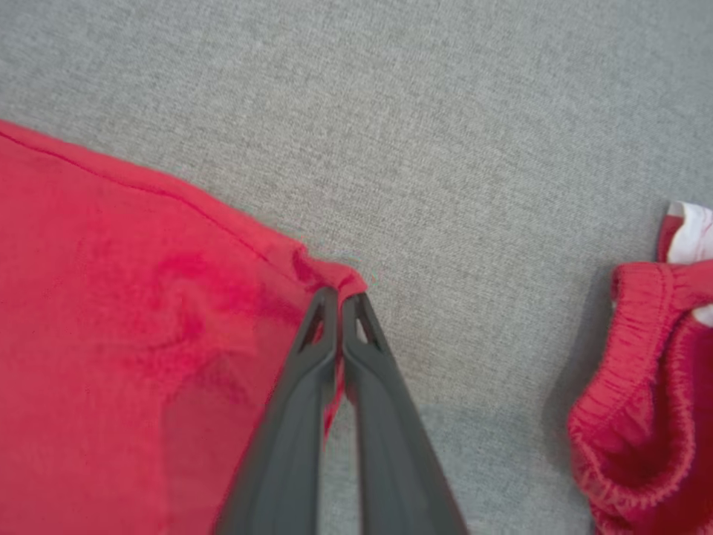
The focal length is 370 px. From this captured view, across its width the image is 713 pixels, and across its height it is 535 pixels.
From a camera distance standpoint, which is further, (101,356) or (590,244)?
(590,244)

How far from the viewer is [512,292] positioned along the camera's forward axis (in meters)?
0.156

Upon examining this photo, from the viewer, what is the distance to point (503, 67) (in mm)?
158

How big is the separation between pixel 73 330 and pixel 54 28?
4.35 inches

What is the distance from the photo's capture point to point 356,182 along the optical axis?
142mm

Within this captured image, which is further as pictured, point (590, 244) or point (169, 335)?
point (590, 244)

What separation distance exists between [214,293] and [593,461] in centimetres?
14.6

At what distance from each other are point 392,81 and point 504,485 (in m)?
0.171

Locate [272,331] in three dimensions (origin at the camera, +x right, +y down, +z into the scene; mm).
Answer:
(-30, 23, 131)

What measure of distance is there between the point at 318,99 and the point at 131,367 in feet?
0.395

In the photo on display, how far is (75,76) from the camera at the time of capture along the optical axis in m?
0.122

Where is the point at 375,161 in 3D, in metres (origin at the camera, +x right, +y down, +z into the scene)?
(0.007, -0.041, 0.144)

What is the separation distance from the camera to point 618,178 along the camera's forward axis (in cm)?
16.9

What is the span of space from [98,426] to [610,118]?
0.795 ft

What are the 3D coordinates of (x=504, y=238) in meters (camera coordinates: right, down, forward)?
(0.060, -0.012, 0.155)

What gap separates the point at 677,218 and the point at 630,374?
2.99 inches

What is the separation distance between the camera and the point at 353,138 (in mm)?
142

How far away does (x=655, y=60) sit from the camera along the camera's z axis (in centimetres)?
17.9

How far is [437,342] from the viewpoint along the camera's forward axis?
149mm

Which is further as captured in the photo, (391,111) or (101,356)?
(391,111)

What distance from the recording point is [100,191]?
12.2cm
